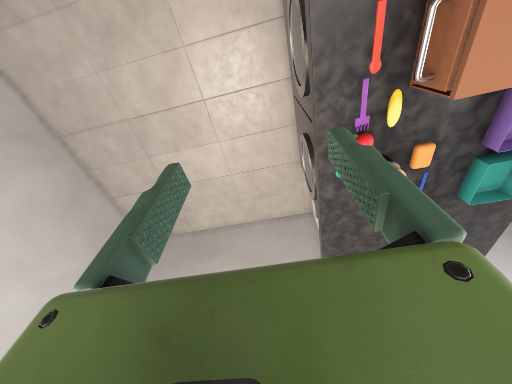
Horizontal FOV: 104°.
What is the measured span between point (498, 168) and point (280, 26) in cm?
123.4

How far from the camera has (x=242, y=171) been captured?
177.7 centimetres

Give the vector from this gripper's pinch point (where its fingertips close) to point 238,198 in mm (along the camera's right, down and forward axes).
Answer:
(-169, 87, 1818)

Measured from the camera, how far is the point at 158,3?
1.12 meters

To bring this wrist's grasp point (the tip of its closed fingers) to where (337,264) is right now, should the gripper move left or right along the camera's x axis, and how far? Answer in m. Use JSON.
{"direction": "right", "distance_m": 0.020}

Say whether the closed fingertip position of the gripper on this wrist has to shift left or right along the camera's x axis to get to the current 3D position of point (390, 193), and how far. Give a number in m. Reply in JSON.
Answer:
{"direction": "right", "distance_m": 0.052}

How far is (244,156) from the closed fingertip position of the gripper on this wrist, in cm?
157.1

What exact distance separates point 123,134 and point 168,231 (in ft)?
5.98

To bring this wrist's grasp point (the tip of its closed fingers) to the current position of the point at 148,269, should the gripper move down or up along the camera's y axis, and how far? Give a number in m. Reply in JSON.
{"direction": "down", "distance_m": 0.062}

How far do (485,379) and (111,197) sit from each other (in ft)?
7.90

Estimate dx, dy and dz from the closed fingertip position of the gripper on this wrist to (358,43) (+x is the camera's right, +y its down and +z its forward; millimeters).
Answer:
(259, -349, 358)

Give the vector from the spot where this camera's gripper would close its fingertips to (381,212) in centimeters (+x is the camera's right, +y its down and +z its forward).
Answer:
(5.3, 3.1, -6.3)

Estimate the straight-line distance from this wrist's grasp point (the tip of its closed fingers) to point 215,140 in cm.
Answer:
154.3

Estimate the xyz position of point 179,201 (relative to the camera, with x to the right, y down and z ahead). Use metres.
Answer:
(-0.052, 0.006, 0.136)

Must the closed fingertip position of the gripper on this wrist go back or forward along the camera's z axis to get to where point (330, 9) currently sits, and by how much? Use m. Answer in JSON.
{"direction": "forward", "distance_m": 0.320}

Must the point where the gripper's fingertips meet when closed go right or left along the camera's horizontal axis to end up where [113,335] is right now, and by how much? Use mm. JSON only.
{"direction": "left", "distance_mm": 29}

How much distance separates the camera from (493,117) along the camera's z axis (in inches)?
23.90

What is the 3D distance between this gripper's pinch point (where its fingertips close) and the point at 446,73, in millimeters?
557

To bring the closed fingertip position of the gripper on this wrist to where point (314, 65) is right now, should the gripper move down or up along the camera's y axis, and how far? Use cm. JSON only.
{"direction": "up", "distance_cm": 31.2}

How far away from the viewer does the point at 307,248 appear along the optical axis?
1.74m
